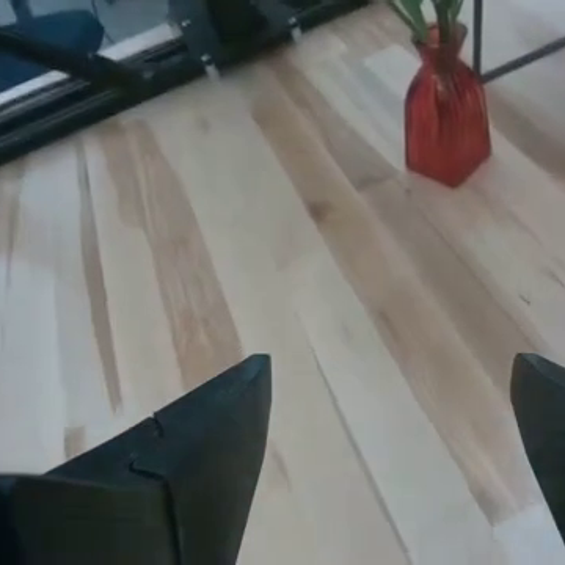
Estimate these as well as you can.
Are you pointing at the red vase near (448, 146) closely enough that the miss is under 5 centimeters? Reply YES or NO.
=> NO
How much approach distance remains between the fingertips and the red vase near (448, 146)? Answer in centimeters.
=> approx. 29.7 centimeters
